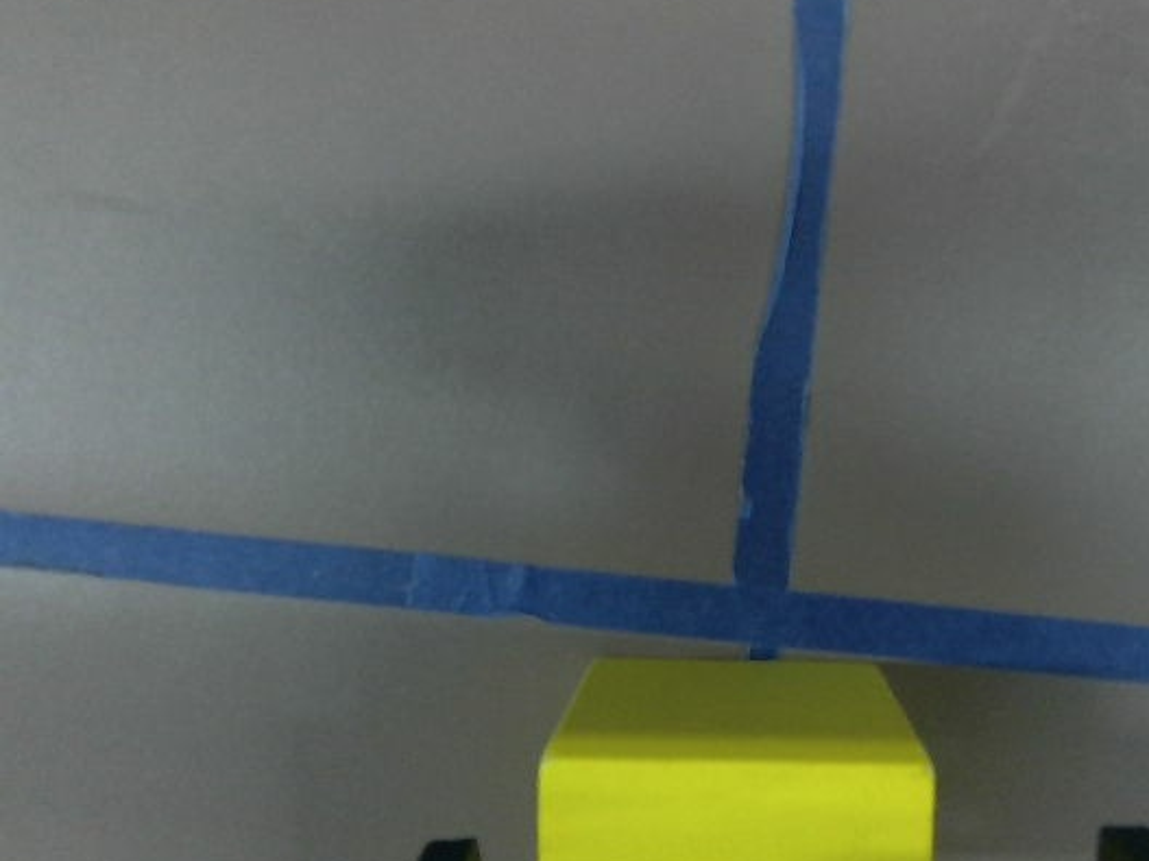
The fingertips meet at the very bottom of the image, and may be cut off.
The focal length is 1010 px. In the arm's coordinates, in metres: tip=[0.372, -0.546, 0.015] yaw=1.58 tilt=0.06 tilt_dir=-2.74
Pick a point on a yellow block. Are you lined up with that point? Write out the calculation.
Yellow block: pixel (738, 827)
Going straight down, the gripper lands at: (782, 856)
Offset right in the picture ≈ -0.007 m
Offset up in the picture ≈ 0.018 m
Picture right, in the arm's axes = (cos(yaw), sin(yaw)) = (cos(1.58), sin(1.58)) = (-0.009, 1.000)
Picture up, in the arm's axes = (-sin(yaw), cos(yaw)) = (-1.000, -0.009)
Move = offset right × picture right + offset up × picture up = -0.007 × (-0.009, 1.000) + 0.018 × (-1.000, -0.009) = (-0.018, -0.007) m
Goal = tip + move = (0.372, -0.546) + (-0.018, -0.007) = (0.354, -0.553) m
Length of the move = √((-0.018)² + (-0.007)²) = 0.019 m
Lined up (within 0.02 m)? 0.019 < 0.02, so yes
